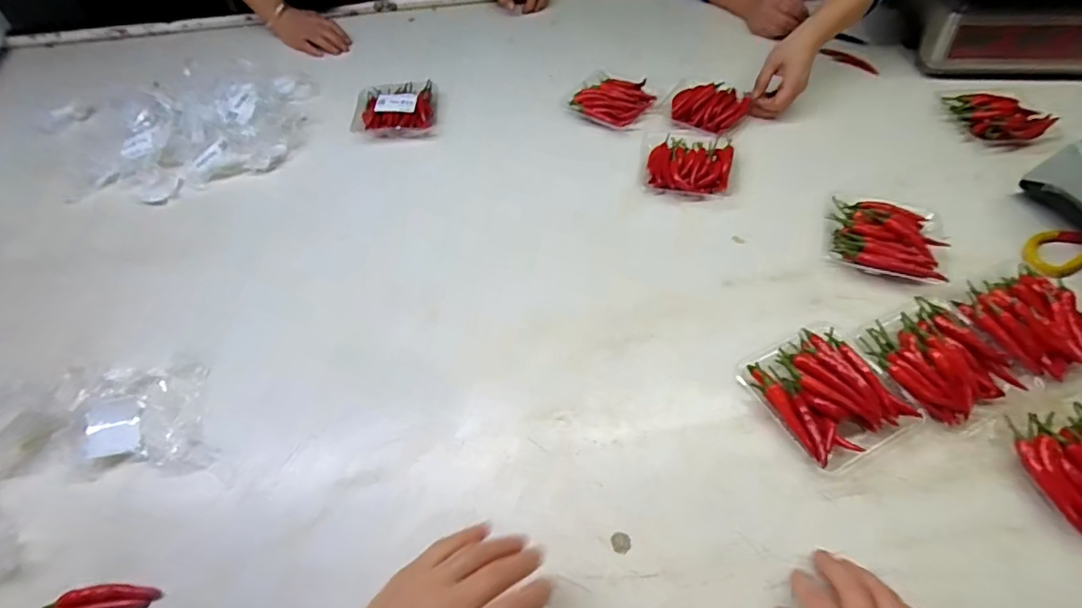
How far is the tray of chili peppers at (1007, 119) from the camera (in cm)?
73.2
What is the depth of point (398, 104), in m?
0.772
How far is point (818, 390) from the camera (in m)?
0.456
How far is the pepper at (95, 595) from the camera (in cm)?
40.7
